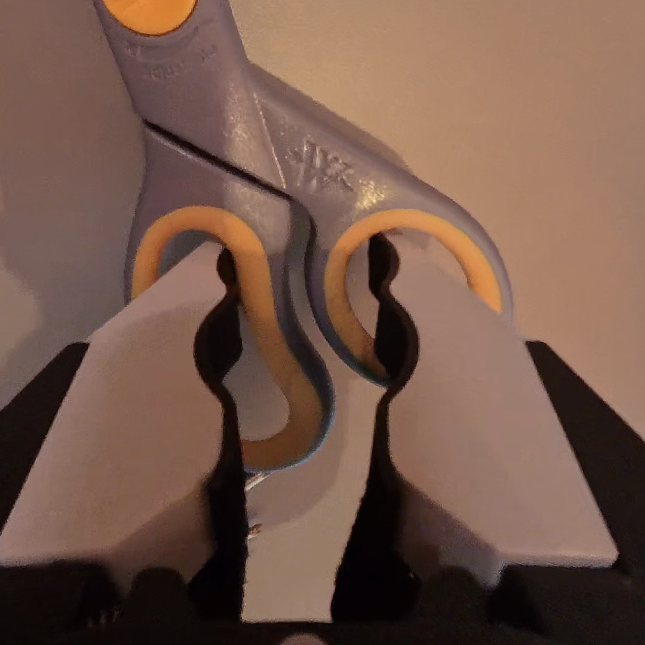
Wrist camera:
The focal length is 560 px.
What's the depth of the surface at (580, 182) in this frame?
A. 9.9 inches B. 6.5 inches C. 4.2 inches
B
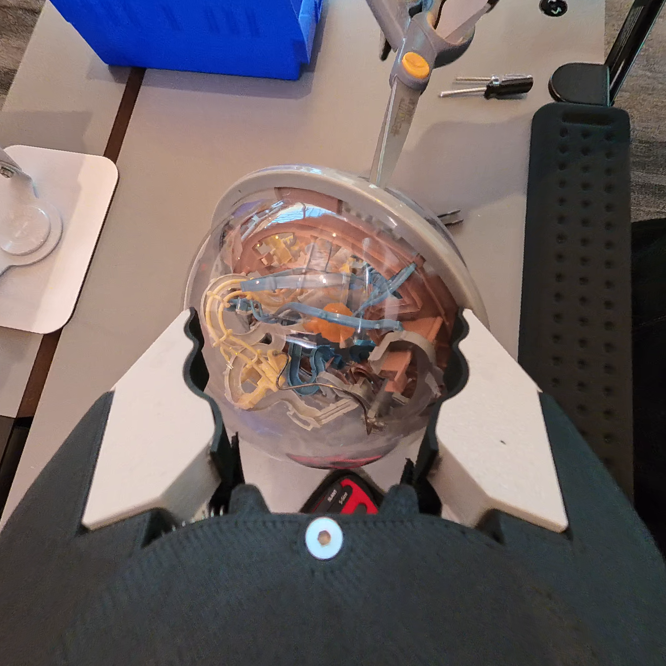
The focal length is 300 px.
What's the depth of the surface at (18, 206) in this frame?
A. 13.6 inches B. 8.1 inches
A
